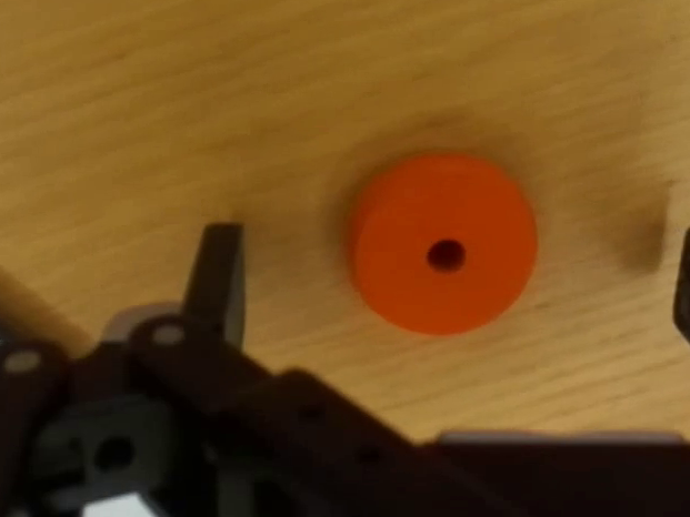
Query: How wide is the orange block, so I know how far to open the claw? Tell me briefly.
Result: About 3.7 cm across.
